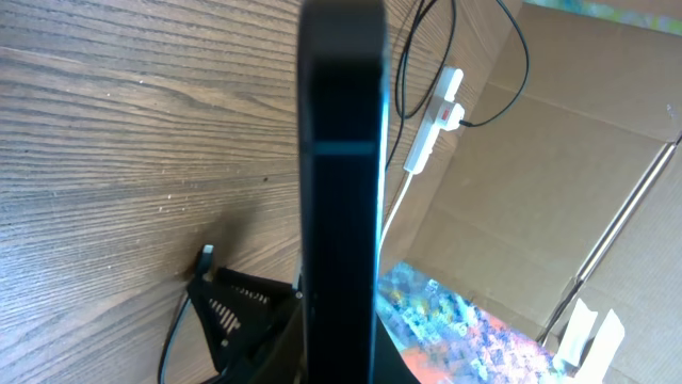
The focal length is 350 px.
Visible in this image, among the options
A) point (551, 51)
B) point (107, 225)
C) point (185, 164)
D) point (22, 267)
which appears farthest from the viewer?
point (551, 51)

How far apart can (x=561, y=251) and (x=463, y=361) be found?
0.47 m

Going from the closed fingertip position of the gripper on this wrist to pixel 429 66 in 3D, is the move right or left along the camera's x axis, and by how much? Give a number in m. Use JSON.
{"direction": "right", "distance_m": 0.143}

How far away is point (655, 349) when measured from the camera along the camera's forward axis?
829 millimetres

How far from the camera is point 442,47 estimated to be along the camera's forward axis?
1.855ft

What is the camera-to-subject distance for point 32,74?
0.16m

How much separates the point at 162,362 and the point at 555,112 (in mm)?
970

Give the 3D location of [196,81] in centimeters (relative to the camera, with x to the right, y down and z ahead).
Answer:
(-9.7, -7.4, 23.1)

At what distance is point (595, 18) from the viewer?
820 millimetres

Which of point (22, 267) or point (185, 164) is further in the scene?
point (185, 164)

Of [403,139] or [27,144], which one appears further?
[403,139]

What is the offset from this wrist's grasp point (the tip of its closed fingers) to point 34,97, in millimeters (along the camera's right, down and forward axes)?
(-147, -79, 70)

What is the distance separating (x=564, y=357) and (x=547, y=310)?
0.14m

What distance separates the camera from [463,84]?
766 mm

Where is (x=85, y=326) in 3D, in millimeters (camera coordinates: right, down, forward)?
(-185, 97, 247)

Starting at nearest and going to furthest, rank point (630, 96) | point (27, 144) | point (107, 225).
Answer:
point (27, 144)
point (107, 225)
point (630, 96)

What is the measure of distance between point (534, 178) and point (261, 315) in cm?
87.0

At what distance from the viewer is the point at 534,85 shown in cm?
89.2

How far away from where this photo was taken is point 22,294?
20.2 centimetres

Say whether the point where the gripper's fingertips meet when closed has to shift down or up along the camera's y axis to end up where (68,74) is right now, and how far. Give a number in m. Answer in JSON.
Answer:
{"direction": "up", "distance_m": 0.093}

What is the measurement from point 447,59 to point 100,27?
55.2 cm

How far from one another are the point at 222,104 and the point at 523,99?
0.88 metres

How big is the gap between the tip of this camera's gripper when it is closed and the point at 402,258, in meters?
1.03

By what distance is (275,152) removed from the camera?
0.34m

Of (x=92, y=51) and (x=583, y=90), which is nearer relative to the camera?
(x=92, y=51)

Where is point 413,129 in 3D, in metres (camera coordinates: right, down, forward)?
(0.132, -0.115, 0.635)

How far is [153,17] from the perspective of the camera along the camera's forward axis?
19.2cm
